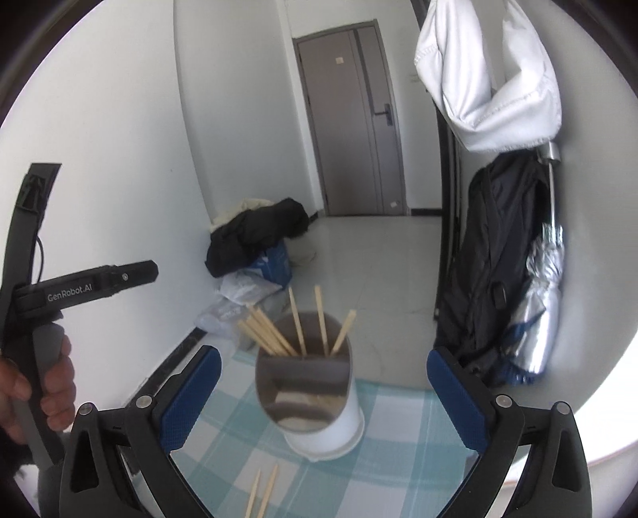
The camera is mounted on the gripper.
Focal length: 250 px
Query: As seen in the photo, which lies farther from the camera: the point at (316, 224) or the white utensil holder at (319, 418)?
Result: the point at (316, 224)
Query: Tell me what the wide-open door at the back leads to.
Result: The door is closed, not open.
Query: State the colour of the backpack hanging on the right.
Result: The backpack is black.
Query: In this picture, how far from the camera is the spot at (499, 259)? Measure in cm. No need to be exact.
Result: 27 centimeters
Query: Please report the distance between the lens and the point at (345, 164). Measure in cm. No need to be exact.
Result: 222 centimeters
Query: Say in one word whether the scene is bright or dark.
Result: Bright
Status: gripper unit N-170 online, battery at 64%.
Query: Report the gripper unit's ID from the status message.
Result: N-170
